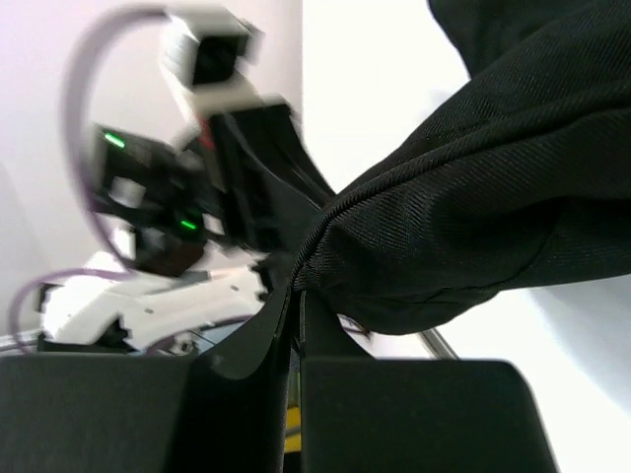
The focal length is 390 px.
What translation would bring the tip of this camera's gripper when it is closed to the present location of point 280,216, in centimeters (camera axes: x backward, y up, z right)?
(-10.8, 3.4, -1.7)

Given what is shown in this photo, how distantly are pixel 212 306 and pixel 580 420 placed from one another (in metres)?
0.432

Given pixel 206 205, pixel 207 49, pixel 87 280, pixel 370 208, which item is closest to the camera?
pixel 370 208

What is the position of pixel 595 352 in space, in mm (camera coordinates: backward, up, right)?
(-242, -70, 178)

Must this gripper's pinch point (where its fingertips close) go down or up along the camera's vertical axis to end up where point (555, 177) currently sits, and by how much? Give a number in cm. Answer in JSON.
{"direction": "up", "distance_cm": 3.3}

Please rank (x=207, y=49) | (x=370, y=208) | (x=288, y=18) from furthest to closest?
(x=288, y=18)
(x=207, y=49)
(x=370, y=208)

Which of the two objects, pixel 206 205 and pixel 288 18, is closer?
pixel 206 205

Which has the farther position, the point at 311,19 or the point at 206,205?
the point at 311,19

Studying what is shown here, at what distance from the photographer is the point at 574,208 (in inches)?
4.38

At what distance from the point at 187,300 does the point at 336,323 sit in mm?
477

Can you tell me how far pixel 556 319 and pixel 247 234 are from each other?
22.3cm

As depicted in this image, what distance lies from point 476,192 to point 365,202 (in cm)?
3.2

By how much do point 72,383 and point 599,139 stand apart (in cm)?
11.0

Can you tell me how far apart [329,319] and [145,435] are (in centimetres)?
7.3

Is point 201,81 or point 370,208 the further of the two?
point 201,81

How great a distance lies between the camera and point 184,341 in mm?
1053

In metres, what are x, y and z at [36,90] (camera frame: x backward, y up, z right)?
(-0.631, 0.252, -0.461)

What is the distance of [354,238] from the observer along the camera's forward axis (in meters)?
0.122

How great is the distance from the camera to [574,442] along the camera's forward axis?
269 millimetres

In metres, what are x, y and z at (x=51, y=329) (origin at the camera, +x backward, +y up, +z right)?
(-0.444, -0.101, -0.307)

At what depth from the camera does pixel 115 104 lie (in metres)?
0.679

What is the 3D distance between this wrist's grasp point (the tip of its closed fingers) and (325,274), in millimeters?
26

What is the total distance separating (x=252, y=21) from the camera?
66.3 cm

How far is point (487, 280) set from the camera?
0.125 m

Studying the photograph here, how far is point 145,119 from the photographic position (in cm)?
70.8

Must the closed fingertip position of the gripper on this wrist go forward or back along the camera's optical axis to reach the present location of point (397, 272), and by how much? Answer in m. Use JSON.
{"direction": "back", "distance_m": 0.023}

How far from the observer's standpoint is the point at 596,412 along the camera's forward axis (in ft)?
0.814
